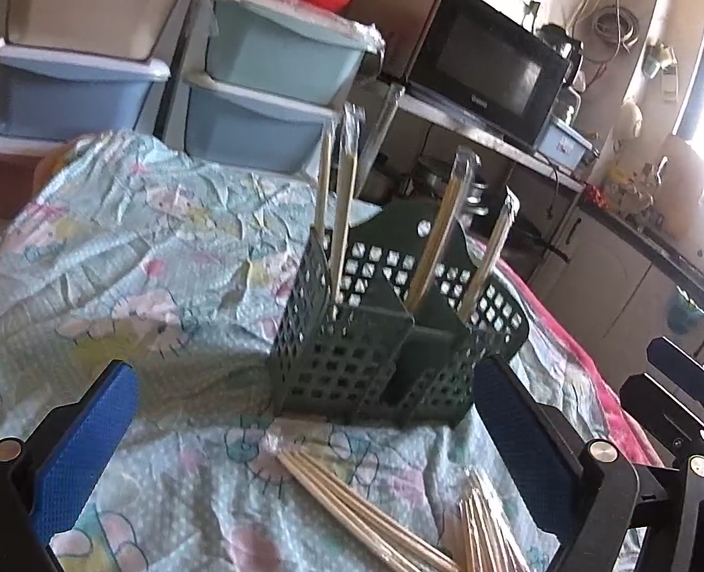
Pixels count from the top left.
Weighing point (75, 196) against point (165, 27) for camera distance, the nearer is point (75, 196).
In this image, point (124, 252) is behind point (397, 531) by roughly 0.114 metres.
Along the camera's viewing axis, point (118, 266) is 0.333 metres out.
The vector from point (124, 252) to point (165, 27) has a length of 0.471 metres.
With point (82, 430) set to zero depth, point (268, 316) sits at 0.296 metres.
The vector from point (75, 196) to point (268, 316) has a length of 0.269 metres.
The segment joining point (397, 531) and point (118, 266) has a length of 0.317 metres.
